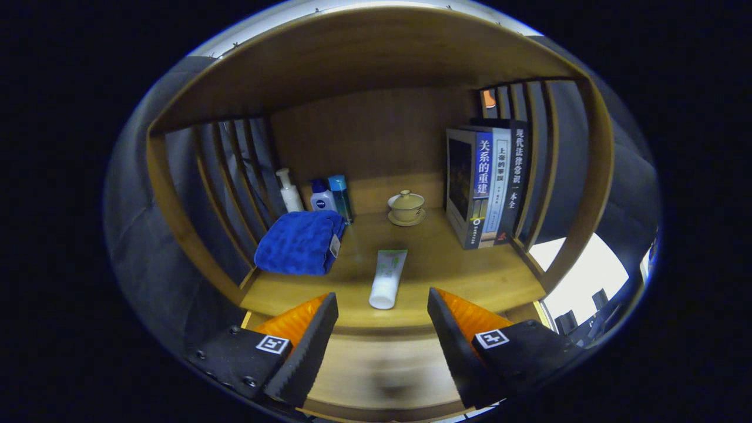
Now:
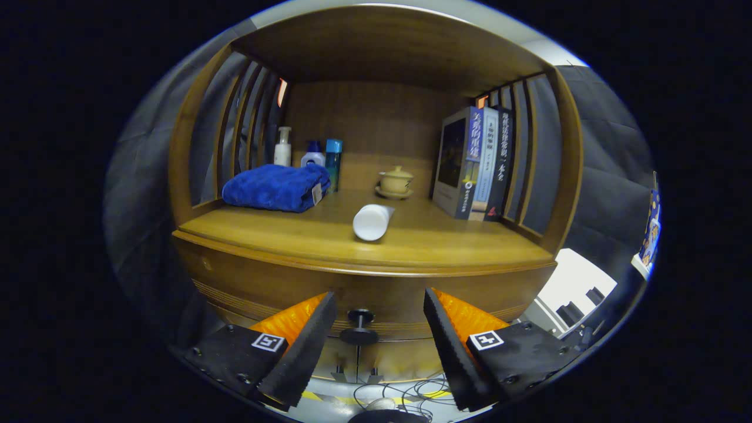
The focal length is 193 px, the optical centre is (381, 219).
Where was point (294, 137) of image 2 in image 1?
[295, 175]
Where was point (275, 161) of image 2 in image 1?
[288, 208]
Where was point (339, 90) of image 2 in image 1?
[321, 113]
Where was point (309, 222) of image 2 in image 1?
[336, 286]
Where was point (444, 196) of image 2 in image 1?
[456, 219]
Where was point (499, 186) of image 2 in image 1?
[510, 213]
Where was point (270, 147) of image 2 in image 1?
[276, 194]
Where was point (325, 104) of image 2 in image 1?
[313, 132]
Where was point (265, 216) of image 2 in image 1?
[299, 281]
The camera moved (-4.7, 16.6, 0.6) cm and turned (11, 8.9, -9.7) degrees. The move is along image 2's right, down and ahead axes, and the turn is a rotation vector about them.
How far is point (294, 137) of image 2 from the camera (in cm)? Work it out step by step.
Match in image 1: (295, 175)
Lens distortion: too large to triangulate
Depth: about 45.8 cm
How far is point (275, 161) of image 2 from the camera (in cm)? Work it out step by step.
Match in image 1: (288, 208)
Lens distortion: too large to triangulate
Depth: about 42.8 cm
